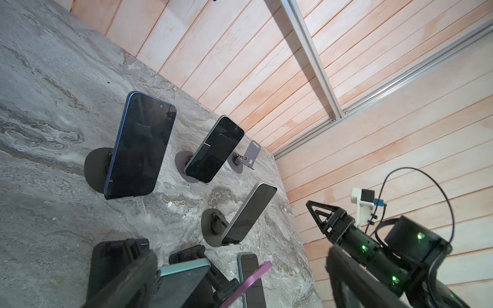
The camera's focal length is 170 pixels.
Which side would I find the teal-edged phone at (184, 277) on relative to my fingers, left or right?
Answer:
left
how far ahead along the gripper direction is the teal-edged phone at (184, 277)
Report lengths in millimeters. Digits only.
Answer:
35
